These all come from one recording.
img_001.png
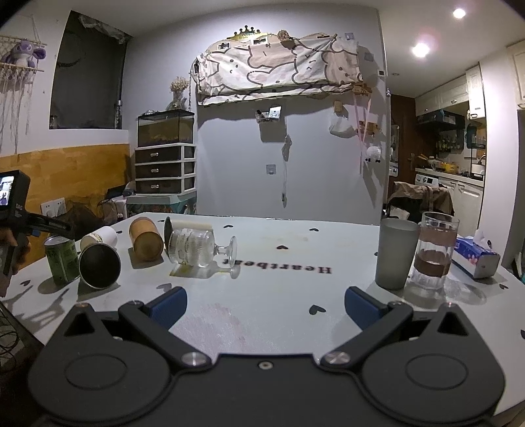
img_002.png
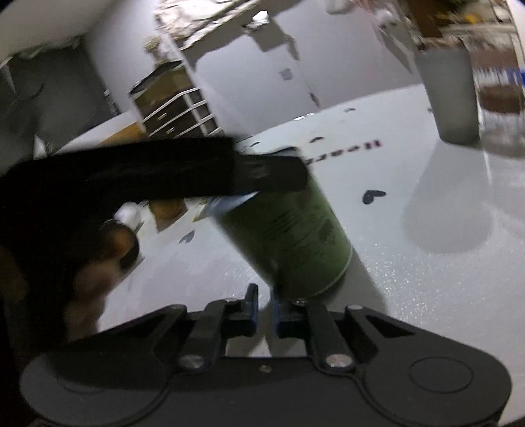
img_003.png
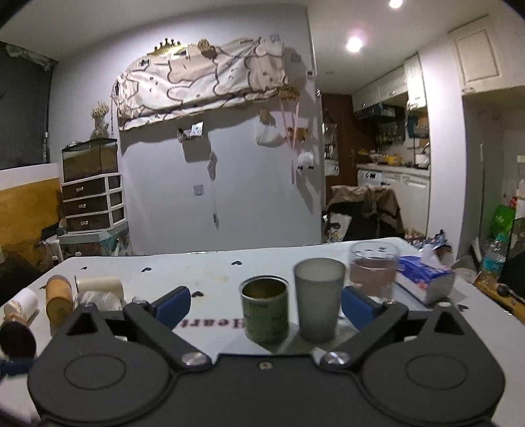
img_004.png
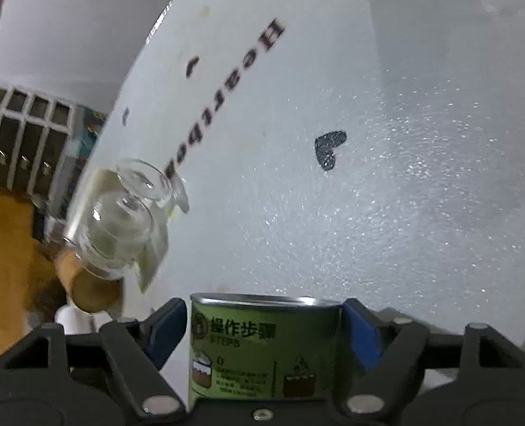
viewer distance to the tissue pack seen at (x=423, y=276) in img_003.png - 36 cm
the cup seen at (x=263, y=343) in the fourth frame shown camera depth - 12 cm
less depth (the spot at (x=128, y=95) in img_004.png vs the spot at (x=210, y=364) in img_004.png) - The spot at (x=210, y=364) in img_004.png
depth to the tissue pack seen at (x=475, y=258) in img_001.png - 36 cm
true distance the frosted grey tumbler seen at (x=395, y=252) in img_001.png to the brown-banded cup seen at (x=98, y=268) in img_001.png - 53 cm
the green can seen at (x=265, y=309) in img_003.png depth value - 32 cm
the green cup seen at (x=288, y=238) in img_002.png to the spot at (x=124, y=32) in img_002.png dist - 176 cm
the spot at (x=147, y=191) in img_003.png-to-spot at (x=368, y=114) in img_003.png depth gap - 147 cm
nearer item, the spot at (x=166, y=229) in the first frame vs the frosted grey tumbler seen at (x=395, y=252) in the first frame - The frosted grey tumbler seen at (x=395, y=252) in the first frame
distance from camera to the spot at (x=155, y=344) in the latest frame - 10 cm
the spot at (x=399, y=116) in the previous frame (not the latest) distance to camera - 248 cm
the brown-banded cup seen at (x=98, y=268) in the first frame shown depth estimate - 38 cm
